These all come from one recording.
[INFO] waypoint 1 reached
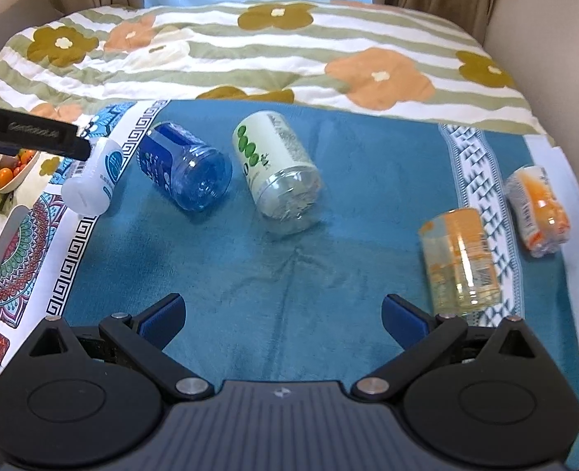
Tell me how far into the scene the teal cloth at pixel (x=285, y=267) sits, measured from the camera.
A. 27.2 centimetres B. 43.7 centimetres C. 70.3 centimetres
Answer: A.
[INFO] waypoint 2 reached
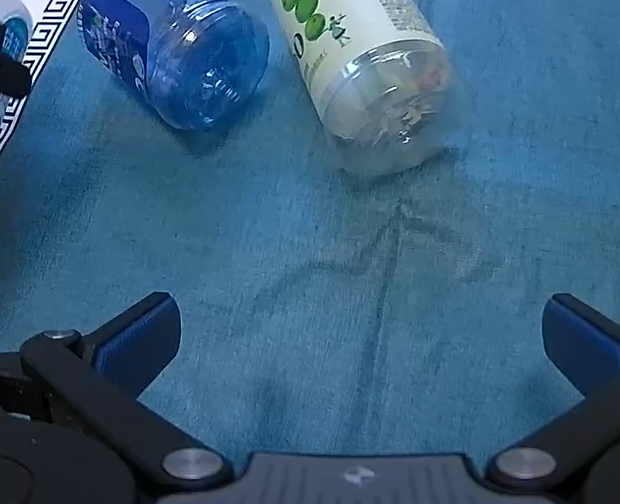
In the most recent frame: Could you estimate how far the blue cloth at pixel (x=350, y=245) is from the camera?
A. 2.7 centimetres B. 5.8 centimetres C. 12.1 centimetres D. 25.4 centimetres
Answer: D.
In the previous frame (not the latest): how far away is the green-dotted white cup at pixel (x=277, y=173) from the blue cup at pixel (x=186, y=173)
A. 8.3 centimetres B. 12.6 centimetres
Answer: A.
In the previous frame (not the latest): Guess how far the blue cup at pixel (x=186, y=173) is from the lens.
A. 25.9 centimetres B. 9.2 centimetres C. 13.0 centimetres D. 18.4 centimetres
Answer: A.
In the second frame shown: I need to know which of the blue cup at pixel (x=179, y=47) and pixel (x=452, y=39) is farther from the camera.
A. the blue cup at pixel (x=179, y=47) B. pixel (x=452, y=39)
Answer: B.
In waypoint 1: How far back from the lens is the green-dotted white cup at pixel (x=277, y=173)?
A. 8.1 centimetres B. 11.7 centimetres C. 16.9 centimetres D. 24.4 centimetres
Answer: D.
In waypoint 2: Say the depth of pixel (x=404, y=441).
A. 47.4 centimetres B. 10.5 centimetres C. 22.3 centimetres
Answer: C.
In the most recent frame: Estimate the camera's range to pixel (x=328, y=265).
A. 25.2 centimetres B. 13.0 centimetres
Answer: A.
